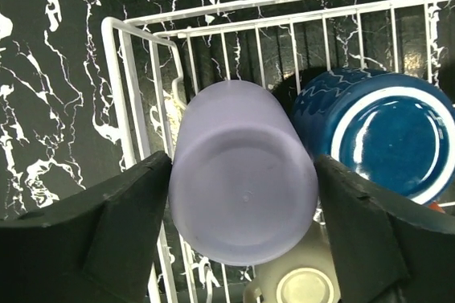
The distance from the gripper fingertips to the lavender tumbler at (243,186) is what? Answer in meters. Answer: approximately 0.024 meters
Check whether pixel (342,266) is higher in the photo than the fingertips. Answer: no
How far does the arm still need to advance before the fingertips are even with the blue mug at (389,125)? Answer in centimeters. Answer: approximately 2.4 centimeters
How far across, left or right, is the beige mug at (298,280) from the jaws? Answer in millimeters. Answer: 36 millimeters right
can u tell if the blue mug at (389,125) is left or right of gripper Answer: right
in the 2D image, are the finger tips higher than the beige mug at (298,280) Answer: yes
